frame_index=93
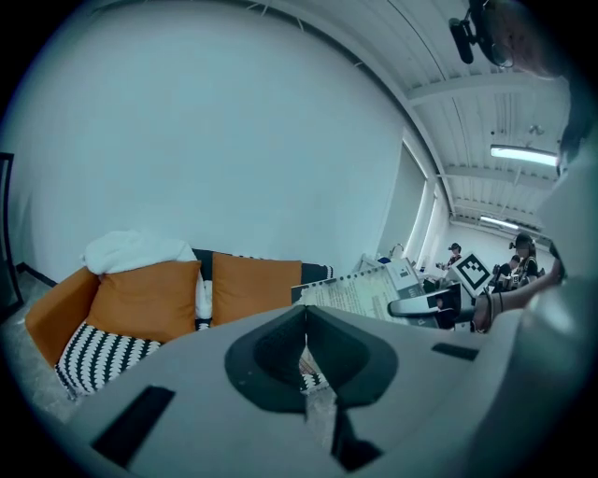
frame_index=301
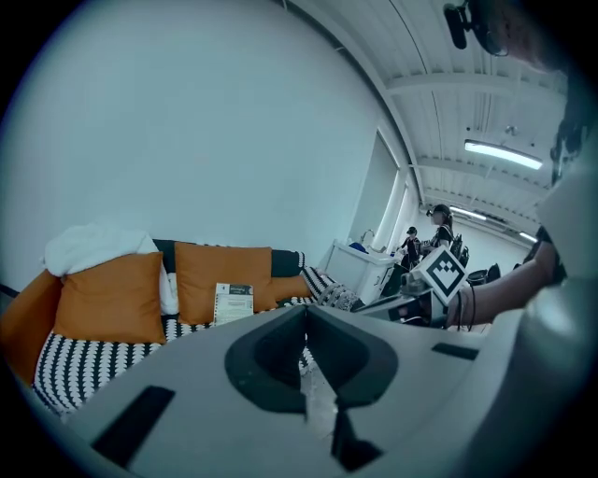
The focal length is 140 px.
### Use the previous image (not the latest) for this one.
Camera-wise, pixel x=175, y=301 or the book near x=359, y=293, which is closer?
From the camera's viewpoint, the closer of pixel x=175, y=301 and the book near x=359, y=293 is the book near x=359, y=293.

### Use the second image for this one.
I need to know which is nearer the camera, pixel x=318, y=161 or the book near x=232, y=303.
Looking at pixel x=318, y=161 and the book near x=232, y=303, the camera sits closer to the book near x=232, y=303.

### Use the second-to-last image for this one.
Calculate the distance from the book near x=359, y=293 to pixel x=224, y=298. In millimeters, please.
The segment joining the book near x=359, y=293 and pixel x=224, y=298 has a length of 633 millimetres.

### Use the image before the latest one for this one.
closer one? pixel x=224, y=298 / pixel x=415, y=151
Comparing how far pixel x=224, y=298 and pixel x=415, y=151 are from the camera, the nearer is pixel x=224, y=298.

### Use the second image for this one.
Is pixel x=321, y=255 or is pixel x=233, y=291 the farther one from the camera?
Depth comparison of pixel x=321, y=255 and pixel x=233, y=291: the farther is pixel x=321, y=255.

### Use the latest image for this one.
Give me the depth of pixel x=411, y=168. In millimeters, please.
The camera sees pixel x=411, y=168 at a depth of 2627 millimetres.

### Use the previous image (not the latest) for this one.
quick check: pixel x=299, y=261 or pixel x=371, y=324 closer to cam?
Comparing pixel x=299, y=261 and pixel x=371, y=324, the smaller distance from the camera belongs to pixel x=371, y=324.

